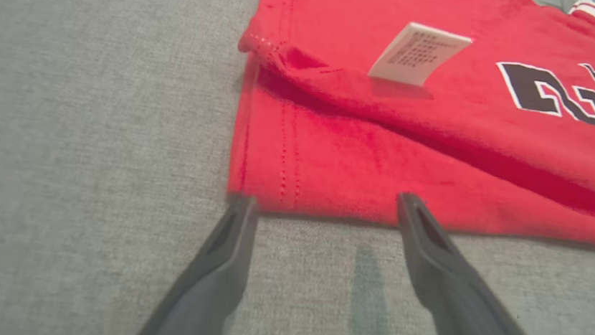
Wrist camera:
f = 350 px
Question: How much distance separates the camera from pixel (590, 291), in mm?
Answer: 132

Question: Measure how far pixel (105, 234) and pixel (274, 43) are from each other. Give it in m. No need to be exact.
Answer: 0.09

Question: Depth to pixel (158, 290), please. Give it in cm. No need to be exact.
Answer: 11

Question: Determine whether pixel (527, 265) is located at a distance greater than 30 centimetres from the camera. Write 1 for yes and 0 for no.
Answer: 0

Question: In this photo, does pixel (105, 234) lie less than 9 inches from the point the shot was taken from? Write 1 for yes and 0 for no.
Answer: 1

